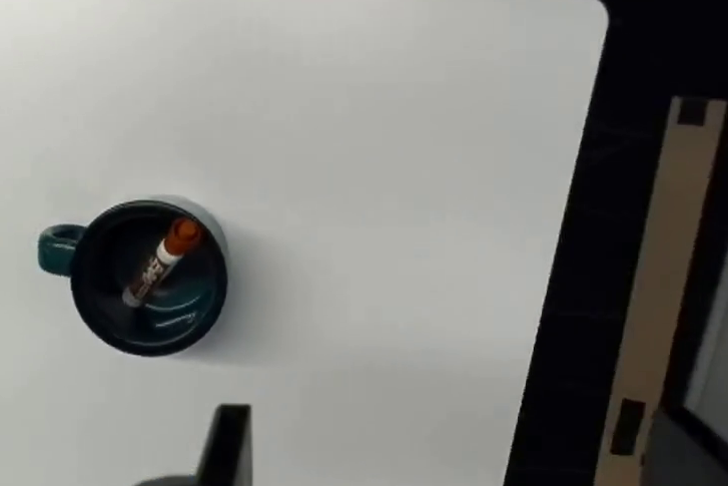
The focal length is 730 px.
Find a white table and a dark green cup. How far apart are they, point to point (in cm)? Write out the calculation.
White table: at (382, 216), depth ~ 57.6 cm
Dark green cup: at (183, 309), depth ~ 55.8 cm
Difference in the image plane ~ 16.9 cm
Depth difference = 57.6 - 55.8 = 1.8 cm
Total distance = sqrt(difference in the image plane**2 + depth difference**2) = sqrt(16.9**2 + 1.8**2) = 17.0 cm
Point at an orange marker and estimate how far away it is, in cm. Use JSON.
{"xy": [158, 271], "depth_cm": 50.2}
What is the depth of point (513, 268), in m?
0.594
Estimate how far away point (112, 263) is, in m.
0.546
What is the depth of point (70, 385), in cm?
60.2
